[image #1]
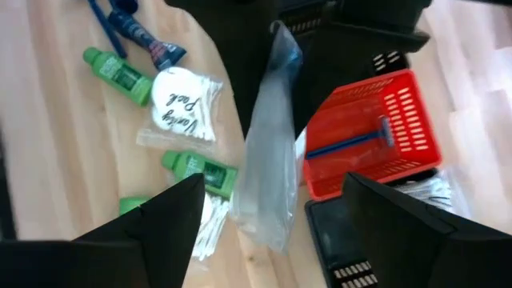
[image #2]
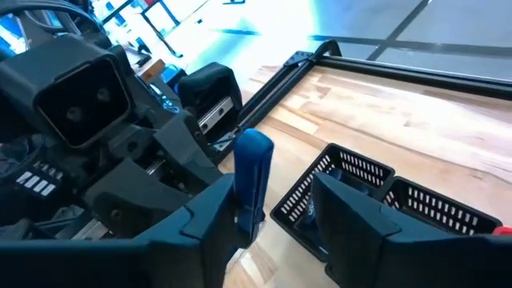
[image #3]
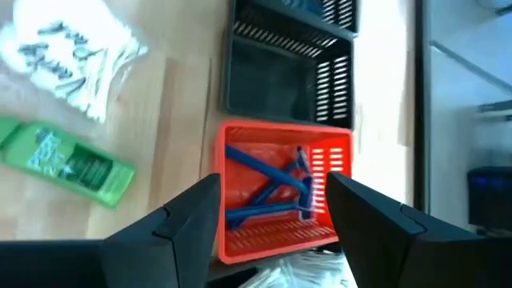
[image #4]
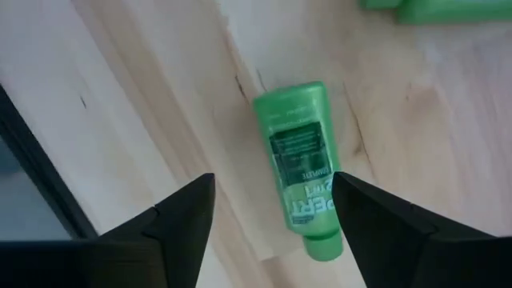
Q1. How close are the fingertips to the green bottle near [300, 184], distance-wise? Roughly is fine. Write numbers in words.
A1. One inch

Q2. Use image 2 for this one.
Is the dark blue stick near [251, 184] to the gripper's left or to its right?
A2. Left

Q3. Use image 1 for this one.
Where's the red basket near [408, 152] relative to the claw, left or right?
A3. Right

